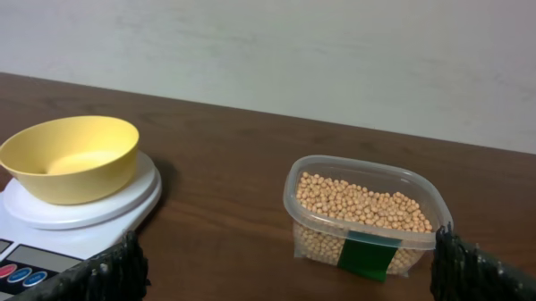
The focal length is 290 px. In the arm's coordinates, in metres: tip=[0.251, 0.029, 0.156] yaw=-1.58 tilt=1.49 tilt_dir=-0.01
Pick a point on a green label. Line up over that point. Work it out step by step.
Green label: pixel (367, 257)
Where the gripper would land: below the image
Offset right in the image ≈ 0.086 m
Offset up in the image ≈ 0.123 m
Image right, in the arm's axes = (cos(yaw), sin(yaw)) = (cos(-1.58), sin(-1.58)) = (-0.009, -1.000)
Image up, in the arm's axes = (-sin(yaw), cos(yaw)) = (1.000, -0.009)
Move = offset right × image right + offset up × image up = 0.086 × (-0.009, -1.000) + 0.123 × (1.000, -0.009) = (0.122, -0.087) m
Target = tip + move = (0.251, 0.029) + (0.122, -0.087) = (0.373, -0.058) m
Distance to move = √(0.122² + (-0.087)²) = 0.150 m
Lined up before the move (within 0.02 m)? 0.150 ≥ 0.02, so no
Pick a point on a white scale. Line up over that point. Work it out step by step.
White scale: pixel (55, 235)
Where the gripper would land: below the image
Offset right in the image ≈ -0.198 m
Offset up in the image ≈ 0.125 m
Image right, in the arm's axes = (cos(yaw), sin(yaw)) = (cos(-1.58), sin(-1.58)) = (-0.009, -1.000)
Image up, in the arm's axes = (-sin(yaw), cos(yaw)) = (1.000, -0.009)
Move = offset right × image right + offset up × image up = -0.198 × (-0.009, -1.000) + 0.125 × (1.000, -0.009) = (0.127, 0.197) m
Target = tip + move = (0.251, 0.029) + (0.127, 0.197) = (0.378, 0.226) m
Distance to move = √(0.127² + 0.197²) = 0.234 m
Lined up before the move (within 0.02 m)? 0.234 ≥ 0.02, so no
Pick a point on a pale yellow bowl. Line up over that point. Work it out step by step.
Pale yellow bowl: pixel (68, 156)
Where the gripper would land: below the image
Offset right in the image ≈ -0.231 m
Offset up in the image ≈ 0.209 m
Image right, in the arm's axes = (cos(yaw), sin(yaw)) = (cos(-1.58), sin(-1.58)) = (-0.009, -1.000)
Image up, in the arm's axes = (-sin(yaw), cos(yaw)) = (1.000, -0.009)
Move = offset right × image right + offset up × image up = -0.231 × (-0.009, -1.000) + 0.209 × (1.000, -0.009) = (0.211, 0.229) m
Target = tip + move = (0.251, 0.029) + (0.211, 0.229) = (0.462, 0.258) m
Distance to move = √(0.211² + 0.229²) = 0.311 m
Lined up before the move (within 0.02 m)? 0.311 ≥ 0.02, so no
